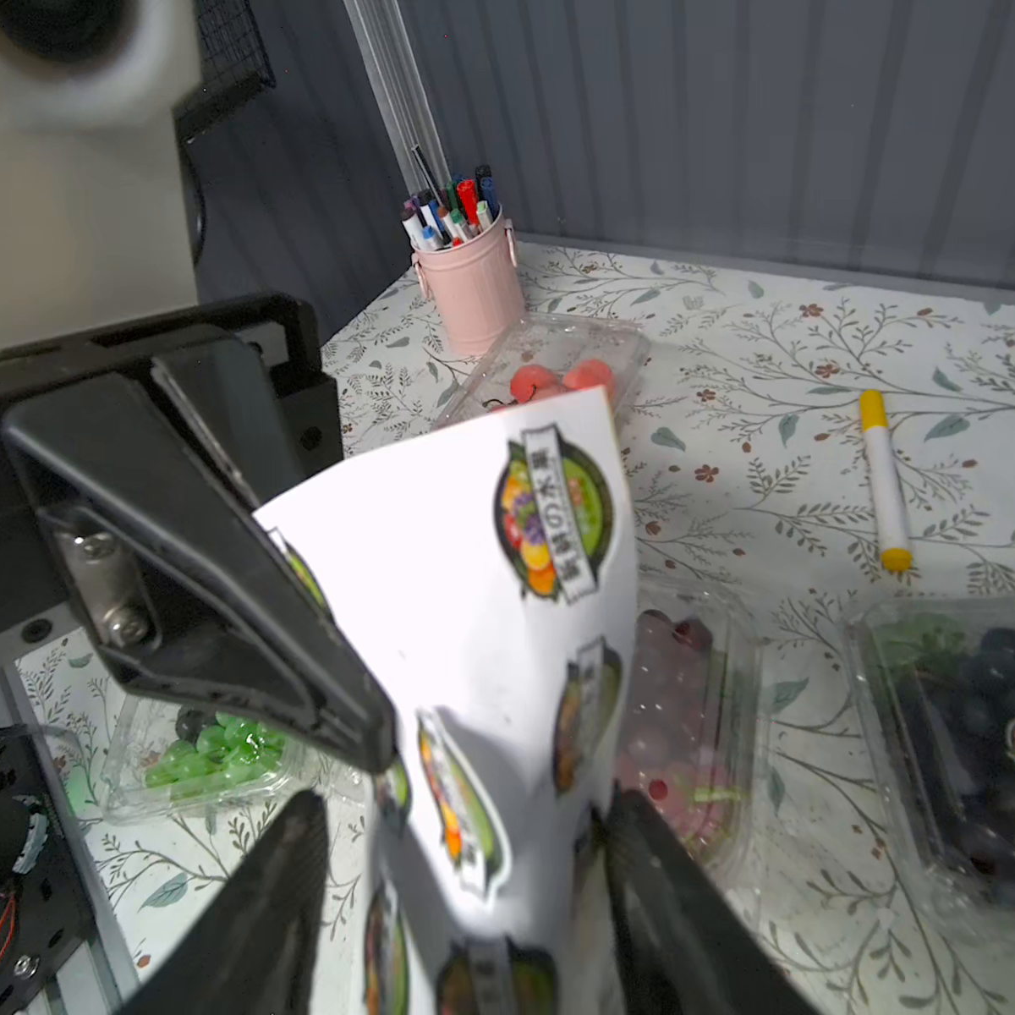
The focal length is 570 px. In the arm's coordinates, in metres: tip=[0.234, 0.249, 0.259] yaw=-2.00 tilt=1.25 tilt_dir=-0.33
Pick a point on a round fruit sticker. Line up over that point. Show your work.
Round fruit sticker: at (552, 498)
Going straight down, the gripper lands at: (478, 823)
Error right in the image ≈ 0.023 m
Error up in the image ≈ 0.018 m
Image right, in the arm's axes = (cos(yaw), sin(yaw)) = (cos(-2.00), sin(-2.00)) = (-0.416, -0.909)
Image up, in the arm's axes = (-sin(yaw), cos(yaw)) = (0.909, -0.416)
Move = error right × image right + error up × image up = 0.023 × (-0.416, -0.909) + 0.018 × (0.909, -0.416) = (0.007, -0.028) m
Target = tip + move = (0.234, 0.249) + (0.007, -0.028) = (0.241, 0.221) m
Distance to move = √(0.007² + (-0.028)²) = 0.029 m
Already lined up (within 0.02 m)? 0.029 ≥ 0.02, so no
